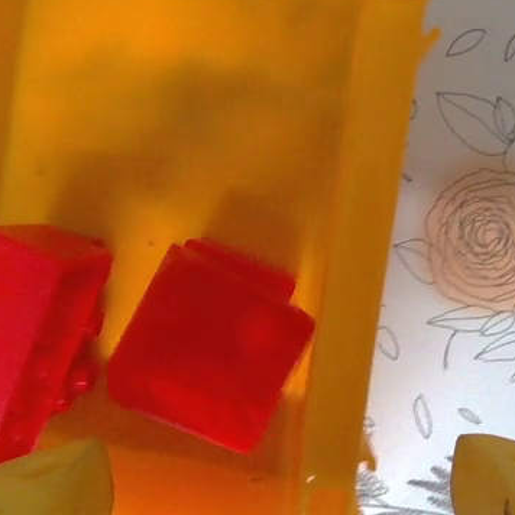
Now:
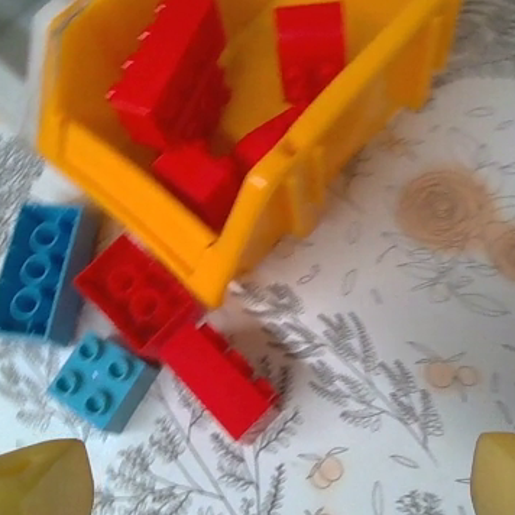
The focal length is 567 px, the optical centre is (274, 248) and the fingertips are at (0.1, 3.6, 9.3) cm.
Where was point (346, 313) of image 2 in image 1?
[442, 460]
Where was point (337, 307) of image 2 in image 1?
[427, 459]
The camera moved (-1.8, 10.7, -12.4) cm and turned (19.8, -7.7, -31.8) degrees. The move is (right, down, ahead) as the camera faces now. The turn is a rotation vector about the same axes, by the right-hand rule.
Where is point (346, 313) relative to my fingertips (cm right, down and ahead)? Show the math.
Match in image 1: (442, 460)
Lens distortion: small
Corrected for the turn = (442, 460) rotated by (-19.8, 7.7, 31.8) degrees = (334, 842)
Disparity in y = 842 − 313 = 529 px
Pixels from centre = 842 − 248 = 594 px
Depth = (focal length × move down − pixels from centre × move ahead) / disparity = (567 × 10.7 − 594 × (-12.4)) / 529 = (6066.9 − (-7365.6)) / 529 = 13432.5 / 529 = 25.4 cm
Right of the camera = (x − centre x) × depth / focal length = (346 − 274) × 25.4 / 567 = 3.2 cm
Down from the camera = (y − centre y) × depth / focal length = (313 − 248) × 25.4 / 567 = 2.9 cm
From the fingertips = (right, down, depth) − fingertips = (3.2, 2.9, 25.4) − (0.1, 3.6, 9.3) = (3.1, -0.7, 16.1) cm
Between the fingers? no
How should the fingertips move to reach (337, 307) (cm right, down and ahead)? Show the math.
Match in image 1: (427, 459)
Lens distortion: small
Corrected for the turn = (427, 459) rotated by (-19.8, 7.7, 31.8) degrees = (318, 826)
Disparity in y = 826 − 307 = 519 px
Pixels from centre = 826 − 248 = 578 px
Depth = (focal length × move down − pixels from centre × move ahead) / disparity = (567 × 10.7 − 578 × (-12.4)) / 519 = (6066.9 − (-7167.2)) / 519 = 13234.1 / 519 = 25.5 cm
Right of the camera = (x − centre x) × depth / focal length = (337 − 274) × 25.5 / 567 = 2.8 cm
Down from the camera = (y − centre y) × depth / focal length = (307 − 248) × 25.5 / 567 = 2.7 cm
From the fingertips = (right, down, depth) − fingertips = (2.8, 2.7, 25.5) − (0.1, 3.6, 9.3) = (2.7, -0.9, 16.2) cm
Between the fingers? no
